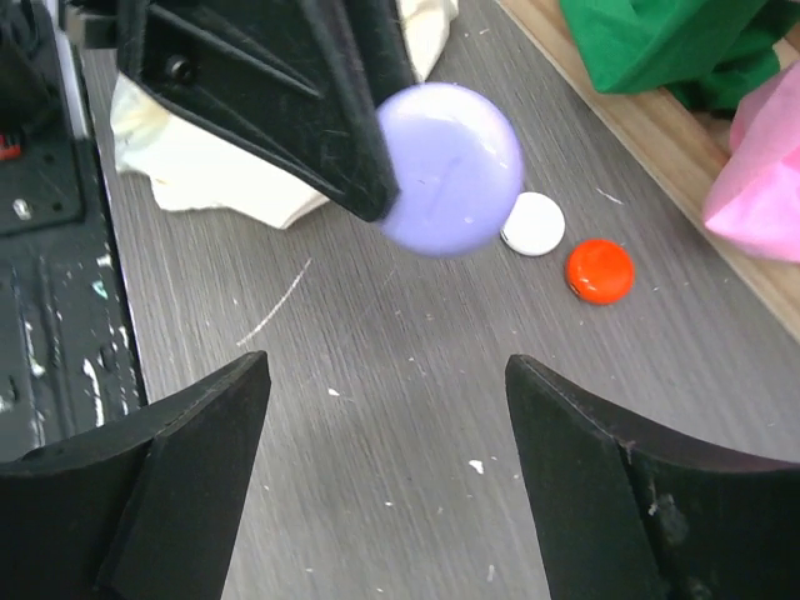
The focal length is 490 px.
**Question:** Quick check: the white cap at pixel (534, 228) or the cloth at pixel (751, 206), which is closer to the claw?
**Answer:** The white cap

